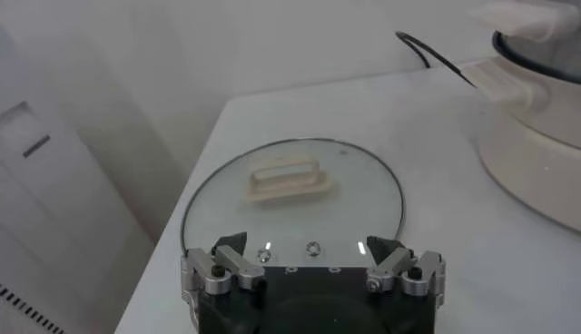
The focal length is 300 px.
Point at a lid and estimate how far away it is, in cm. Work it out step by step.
Location: (339, 197)
Endpoints: (190, 202), (404, 202)
Span in pixels = 404 − 190 = 214 px
Real span ≈ 28.3 cm
Depth = focal length × real span / span in pixels = 300 × 28.3 / 214 = 39.7 cm
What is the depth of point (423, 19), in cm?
59.4
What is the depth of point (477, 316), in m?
0.25
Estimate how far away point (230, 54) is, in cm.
63.4
